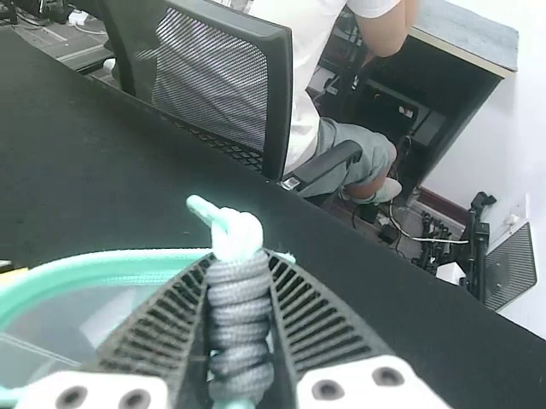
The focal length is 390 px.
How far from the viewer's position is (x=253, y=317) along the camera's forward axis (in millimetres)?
109

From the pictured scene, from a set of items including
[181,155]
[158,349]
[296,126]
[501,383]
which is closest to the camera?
[158,349]

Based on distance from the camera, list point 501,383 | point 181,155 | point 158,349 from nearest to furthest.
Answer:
point 158,349 → point 501,383 → point 181,155

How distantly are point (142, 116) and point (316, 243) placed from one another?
0.320 m

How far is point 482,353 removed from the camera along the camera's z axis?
430 mm

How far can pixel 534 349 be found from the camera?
1.483ft

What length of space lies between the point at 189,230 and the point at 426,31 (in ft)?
4.299

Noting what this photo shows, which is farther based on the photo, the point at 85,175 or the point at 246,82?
the point at 246,82

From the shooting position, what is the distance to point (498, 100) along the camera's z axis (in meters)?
1.604

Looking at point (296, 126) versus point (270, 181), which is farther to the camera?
point (296, 126)

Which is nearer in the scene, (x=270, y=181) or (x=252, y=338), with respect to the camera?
(x=252, y=338)

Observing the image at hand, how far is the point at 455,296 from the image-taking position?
47.8 centimetres

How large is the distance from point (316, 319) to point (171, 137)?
1.642 ft

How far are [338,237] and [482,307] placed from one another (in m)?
0.193

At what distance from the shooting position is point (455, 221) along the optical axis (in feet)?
6.483

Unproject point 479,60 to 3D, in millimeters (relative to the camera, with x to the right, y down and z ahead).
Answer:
(747, -489, 1371)

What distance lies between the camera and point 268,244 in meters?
0.462

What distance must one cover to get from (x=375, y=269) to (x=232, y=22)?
36.3cm

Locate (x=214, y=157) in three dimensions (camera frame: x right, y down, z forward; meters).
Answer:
(-0.076, -0.059, 0.553)

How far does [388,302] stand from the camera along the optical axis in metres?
0.445

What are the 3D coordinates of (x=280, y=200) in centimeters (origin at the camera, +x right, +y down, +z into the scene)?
(1.7, 0.3, 52.0)

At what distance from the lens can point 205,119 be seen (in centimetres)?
80.9
